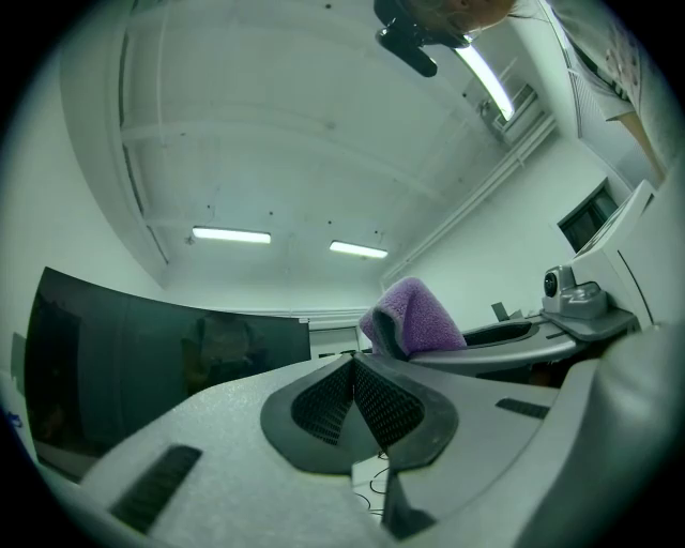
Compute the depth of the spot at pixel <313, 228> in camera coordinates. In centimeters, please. 298.6 centimeters
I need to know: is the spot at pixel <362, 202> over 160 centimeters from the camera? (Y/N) Y
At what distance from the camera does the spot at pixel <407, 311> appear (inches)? 4.0 inches
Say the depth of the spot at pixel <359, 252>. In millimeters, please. 2929 millimeters
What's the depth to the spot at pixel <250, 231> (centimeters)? 211.7 centimeters
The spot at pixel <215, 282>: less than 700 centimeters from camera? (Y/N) Y
